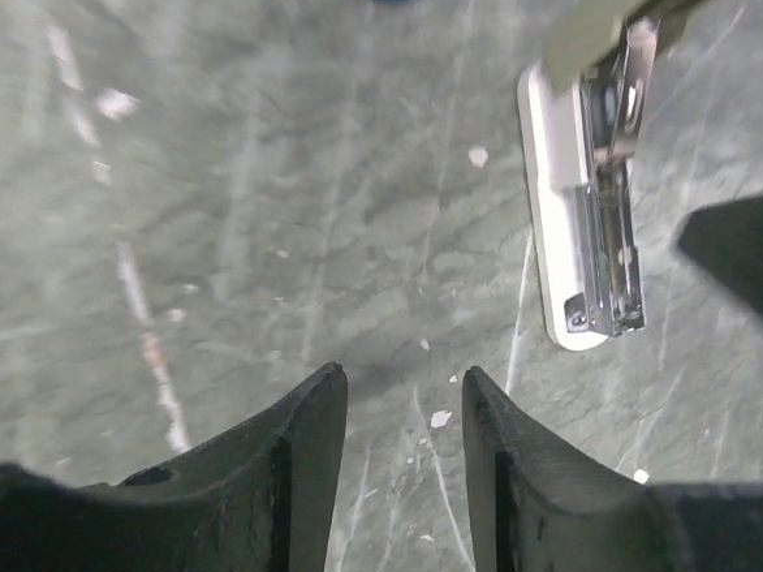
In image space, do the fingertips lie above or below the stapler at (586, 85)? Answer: Below
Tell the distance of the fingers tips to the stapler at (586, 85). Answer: Approximately 11.2 cm
